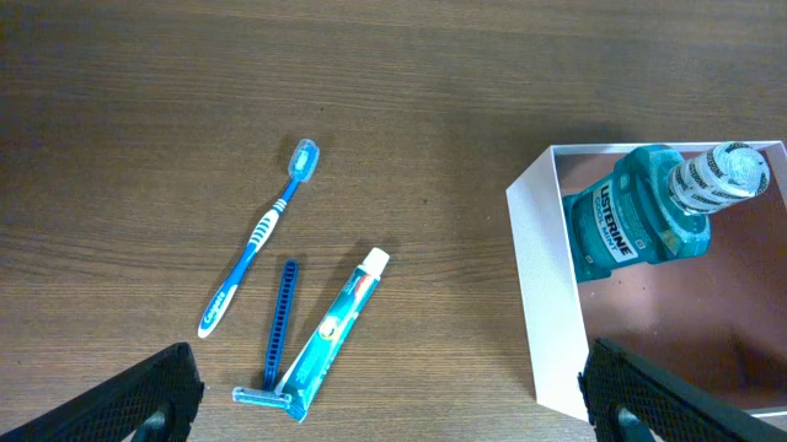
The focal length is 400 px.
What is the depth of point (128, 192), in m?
0.352
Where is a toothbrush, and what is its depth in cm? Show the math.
Pixel: (308, 151)
Edge pixels: (205, 337), (314, 143)
Apparent size = √((314 - 205)² + (337 - 143)²) = 223 px
Physical size ≈ 18.4 cm
Depth = focal length × physical size / apparent size = 400 × 18.4 / 223 = 33.0 cm
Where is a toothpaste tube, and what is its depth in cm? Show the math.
Pixel: (293, 394)
Edge pixels: (283, 406), (379, 278)
Apparent size = √((379 - 283)² + (406 - 278)²) = 160 px
Physical size ≈ 12.1 cm
Depth = focal length × physical size / apparent size = 400 × 12.1 / 160 = 30.2 cm
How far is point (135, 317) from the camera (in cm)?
32.2
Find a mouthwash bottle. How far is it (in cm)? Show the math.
Pixel: (637, 221)
Edge pixels: (654, 145), (680, 258)
Apparent size = √((680 - 654)² + (258 - 145)²) = 116 px
Physical size ≈ 7.2 cm
Depth = focal length × physical size / apparent size = 400 × 7.2 / 116 = 24.8 cm
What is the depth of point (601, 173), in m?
0.354
